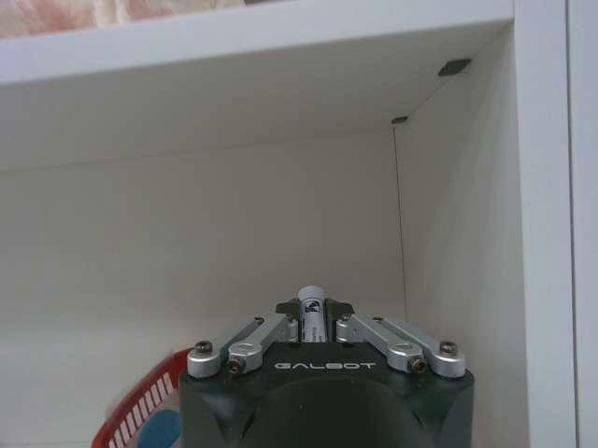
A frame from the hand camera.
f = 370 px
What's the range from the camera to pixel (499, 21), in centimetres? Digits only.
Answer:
13.6
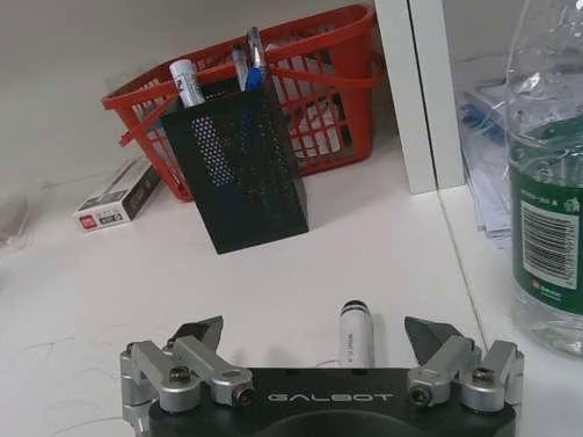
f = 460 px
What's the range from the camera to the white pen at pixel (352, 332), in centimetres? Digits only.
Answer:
21.2
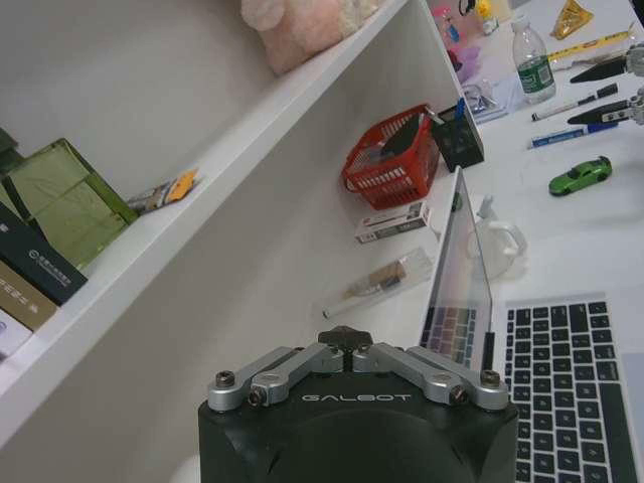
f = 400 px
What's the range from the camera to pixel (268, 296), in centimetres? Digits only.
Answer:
65.1
